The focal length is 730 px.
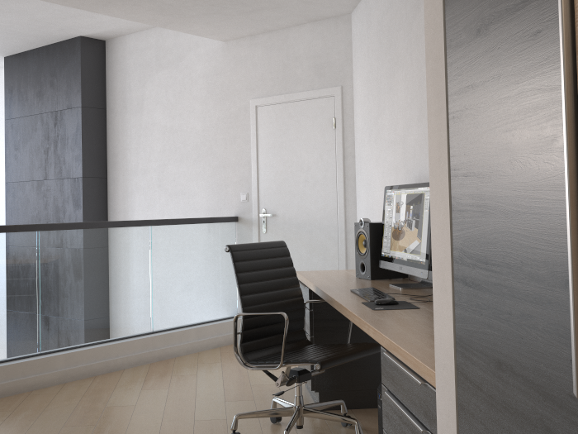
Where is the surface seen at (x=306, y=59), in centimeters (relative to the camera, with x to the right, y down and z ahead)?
(15, -132, 605)

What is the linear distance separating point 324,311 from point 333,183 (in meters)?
1.83

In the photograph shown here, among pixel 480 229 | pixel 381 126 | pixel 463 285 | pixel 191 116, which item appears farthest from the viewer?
pixel 191 116

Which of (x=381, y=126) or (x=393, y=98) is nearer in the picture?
(x=393, y=98)

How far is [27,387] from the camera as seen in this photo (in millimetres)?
4844

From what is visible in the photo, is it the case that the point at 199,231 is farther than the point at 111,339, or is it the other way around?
the point at 199,231

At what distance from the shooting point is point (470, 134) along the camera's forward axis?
161 centimetres

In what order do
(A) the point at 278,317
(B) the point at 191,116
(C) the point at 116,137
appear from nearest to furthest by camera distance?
(A) the point at 278,317, (B) the point at 191,116, (C) the point at 116,137

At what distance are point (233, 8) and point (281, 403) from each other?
303 cm

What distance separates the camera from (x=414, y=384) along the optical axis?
6.97 feet

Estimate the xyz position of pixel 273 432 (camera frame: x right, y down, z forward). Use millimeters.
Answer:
(-81, 1127, 3906)

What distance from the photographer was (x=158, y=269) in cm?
587

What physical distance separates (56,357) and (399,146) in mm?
2715

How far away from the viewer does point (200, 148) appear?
686cm

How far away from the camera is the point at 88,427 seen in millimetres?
4039

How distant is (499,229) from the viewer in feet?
4.81

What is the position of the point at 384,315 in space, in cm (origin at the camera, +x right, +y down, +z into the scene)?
(37, 38, 291)

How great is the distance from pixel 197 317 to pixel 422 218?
308 centimetres

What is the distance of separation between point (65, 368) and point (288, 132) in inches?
102

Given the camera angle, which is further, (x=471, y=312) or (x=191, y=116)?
(x=191, y=116)

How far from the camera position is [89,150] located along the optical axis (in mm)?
7567

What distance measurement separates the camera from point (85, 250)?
5.32 meters

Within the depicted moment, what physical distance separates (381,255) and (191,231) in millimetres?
2394
